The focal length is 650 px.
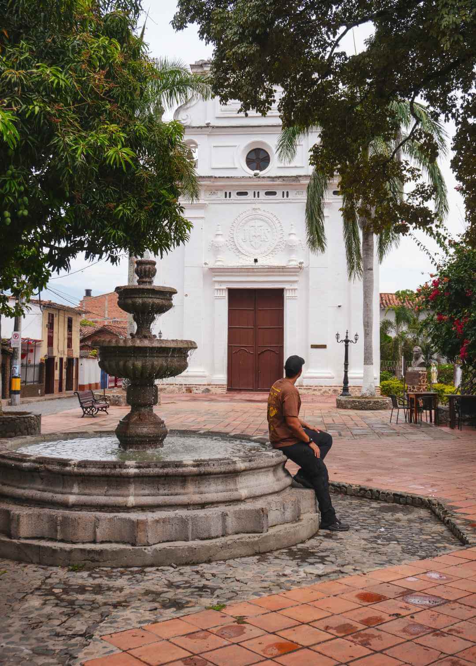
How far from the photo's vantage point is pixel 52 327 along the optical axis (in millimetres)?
36625

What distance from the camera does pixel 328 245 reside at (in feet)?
84.6

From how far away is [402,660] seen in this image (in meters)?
3.04

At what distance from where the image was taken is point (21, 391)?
31.4 m

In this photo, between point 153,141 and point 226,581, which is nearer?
point 226,581

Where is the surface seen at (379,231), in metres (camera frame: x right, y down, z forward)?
(2.03, -1.45, 9.34)

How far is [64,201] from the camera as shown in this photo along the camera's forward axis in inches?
338

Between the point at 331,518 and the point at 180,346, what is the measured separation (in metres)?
2.10

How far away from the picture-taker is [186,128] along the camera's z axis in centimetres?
2614

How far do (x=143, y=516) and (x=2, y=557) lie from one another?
1109 mm

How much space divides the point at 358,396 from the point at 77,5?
14.1 metres

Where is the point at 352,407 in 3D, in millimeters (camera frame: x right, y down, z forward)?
(3381, 2200, 19172)

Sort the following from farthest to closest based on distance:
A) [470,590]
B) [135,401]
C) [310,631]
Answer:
[135,401] > [470,590] > [310,631]

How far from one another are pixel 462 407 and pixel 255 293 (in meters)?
13.1

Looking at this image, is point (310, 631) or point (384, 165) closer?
point (310, 631)

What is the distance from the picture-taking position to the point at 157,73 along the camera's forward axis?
413 inches

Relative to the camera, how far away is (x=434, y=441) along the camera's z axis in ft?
39.3

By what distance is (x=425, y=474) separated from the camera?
8336mm

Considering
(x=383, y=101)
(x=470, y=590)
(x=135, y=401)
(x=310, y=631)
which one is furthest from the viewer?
(x=383, y=101)

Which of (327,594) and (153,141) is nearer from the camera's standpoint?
(327,594)

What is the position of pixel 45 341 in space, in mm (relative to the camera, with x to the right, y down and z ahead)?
(-10406, 465, 35219)

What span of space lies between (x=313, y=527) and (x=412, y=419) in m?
10.9

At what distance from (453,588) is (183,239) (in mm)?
7245
